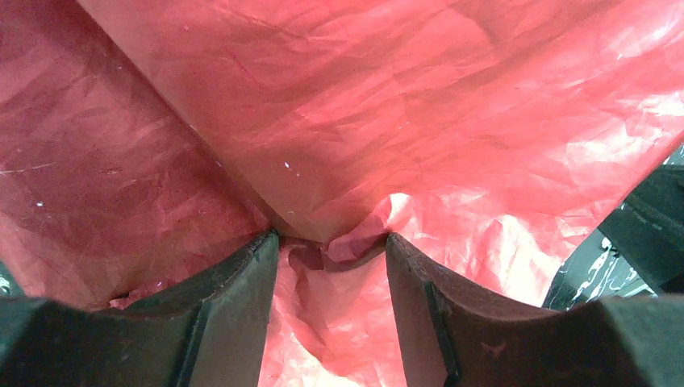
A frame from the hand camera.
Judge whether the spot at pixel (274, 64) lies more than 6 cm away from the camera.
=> yes
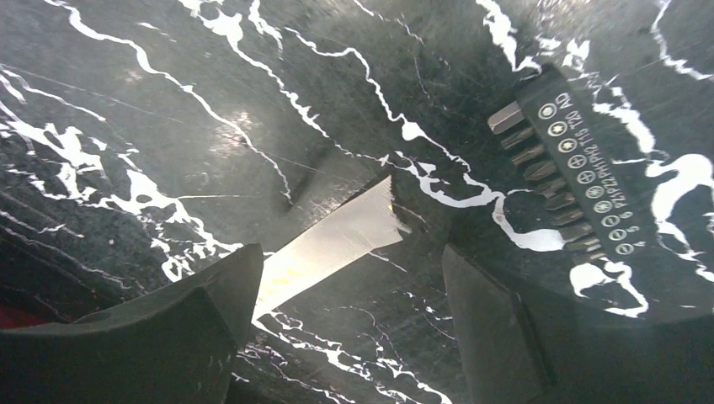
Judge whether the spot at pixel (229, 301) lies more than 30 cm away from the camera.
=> no
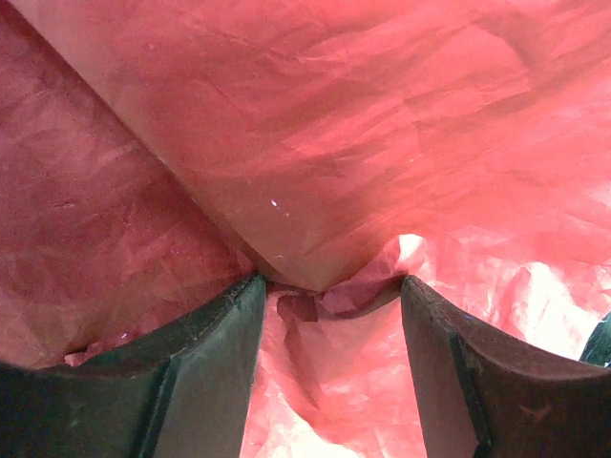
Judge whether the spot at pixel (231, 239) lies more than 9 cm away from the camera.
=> yes
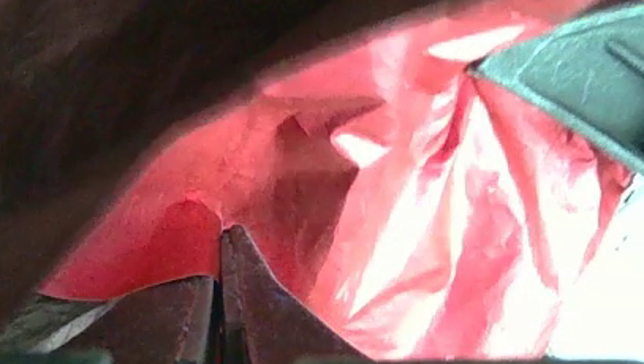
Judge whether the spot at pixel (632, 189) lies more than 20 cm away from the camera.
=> yes
